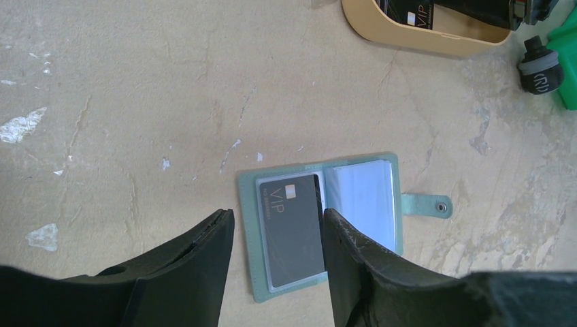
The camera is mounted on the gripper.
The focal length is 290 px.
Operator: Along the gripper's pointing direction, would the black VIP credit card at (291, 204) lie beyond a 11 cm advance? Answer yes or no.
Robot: no
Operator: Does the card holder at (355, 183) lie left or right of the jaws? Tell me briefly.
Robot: Right!
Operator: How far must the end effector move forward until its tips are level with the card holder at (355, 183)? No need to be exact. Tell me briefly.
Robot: Estimated 8 cm.
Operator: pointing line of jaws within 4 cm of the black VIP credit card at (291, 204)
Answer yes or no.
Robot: no
